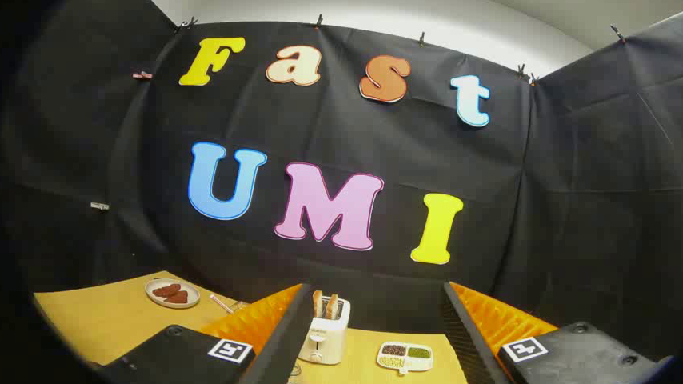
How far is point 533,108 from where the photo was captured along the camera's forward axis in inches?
37.09

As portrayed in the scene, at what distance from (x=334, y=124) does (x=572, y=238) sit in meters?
1.002

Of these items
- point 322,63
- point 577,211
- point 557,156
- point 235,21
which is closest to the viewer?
point 577,211

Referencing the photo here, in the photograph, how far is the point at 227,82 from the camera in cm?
99.7

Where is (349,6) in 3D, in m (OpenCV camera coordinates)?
(-0.009, -1.188, 1.117)

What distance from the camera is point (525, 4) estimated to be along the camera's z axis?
110.0cm

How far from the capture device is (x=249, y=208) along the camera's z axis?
36.50 inches

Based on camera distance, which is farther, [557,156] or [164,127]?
[164,127]

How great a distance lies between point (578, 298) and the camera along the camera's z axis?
0.517 meters

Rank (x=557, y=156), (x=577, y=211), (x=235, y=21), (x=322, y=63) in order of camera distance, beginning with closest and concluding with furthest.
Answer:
(x=577, y=211) < (x=557, y=156) < (x=322, y=63) < (x=235, y=21)

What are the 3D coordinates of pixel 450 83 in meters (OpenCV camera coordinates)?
(0.459, -0.539, 0.971)

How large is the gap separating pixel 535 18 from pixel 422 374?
251.8 centimetres

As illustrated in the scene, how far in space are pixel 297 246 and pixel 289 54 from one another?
3.006ft

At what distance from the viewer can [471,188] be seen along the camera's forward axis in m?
0.908

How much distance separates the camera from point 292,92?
0.977 metres

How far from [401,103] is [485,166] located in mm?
443

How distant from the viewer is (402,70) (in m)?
0.985

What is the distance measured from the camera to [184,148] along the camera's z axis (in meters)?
0.972

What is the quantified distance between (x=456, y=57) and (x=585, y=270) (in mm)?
1173

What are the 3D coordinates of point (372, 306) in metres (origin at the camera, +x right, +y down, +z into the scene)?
(0.098, 0.477, 0.869)

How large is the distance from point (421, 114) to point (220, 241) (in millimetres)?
969

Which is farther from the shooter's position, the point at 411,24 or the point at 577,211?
the point at 411,24

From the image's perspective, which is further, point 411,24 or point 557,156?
point 411,24
